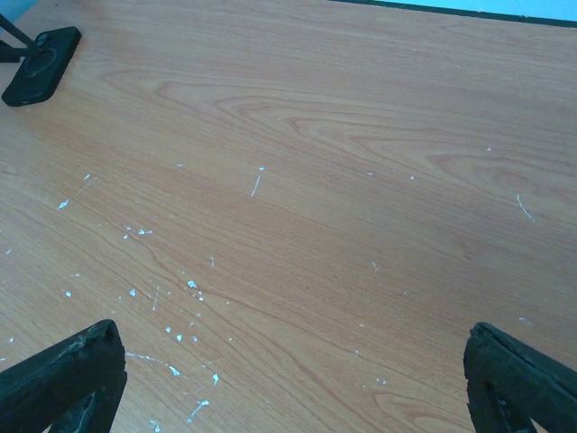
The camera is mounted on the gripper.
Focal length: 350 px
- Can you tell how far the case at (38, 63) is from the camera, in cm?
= 50.9
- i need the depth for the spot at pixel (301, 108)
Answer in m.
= 0.367
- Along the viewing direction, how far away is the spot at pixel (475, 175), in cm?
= 28.8
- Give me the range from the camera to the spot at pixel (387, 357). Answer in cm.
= 23.9
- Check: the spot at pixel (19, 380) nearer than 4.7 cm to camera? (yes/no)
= no
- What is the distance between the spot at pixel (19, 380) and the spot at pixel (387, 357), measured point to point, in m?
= 0.219
